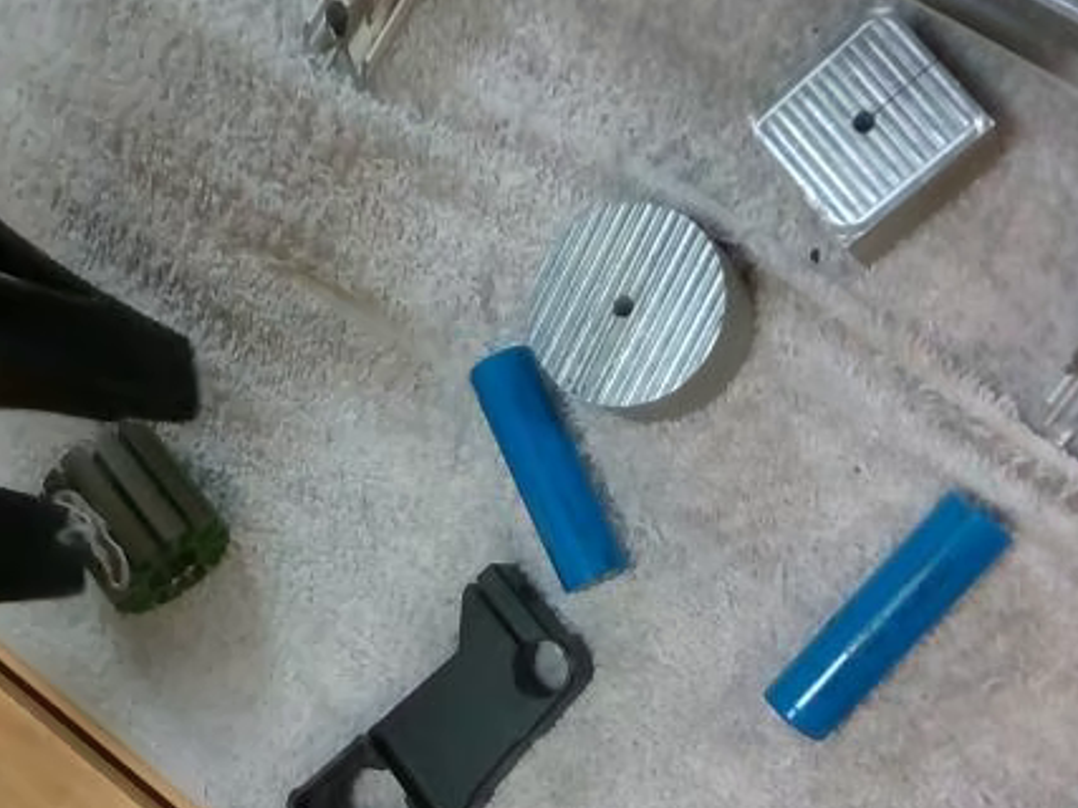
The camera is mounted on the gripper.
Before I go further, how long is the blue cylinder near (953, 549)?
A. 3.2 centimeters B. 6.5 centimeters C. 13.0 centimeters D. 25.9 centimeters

B. 6.5 centimeters

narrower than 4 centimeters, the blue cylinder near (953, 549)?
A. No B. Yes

B. Yes

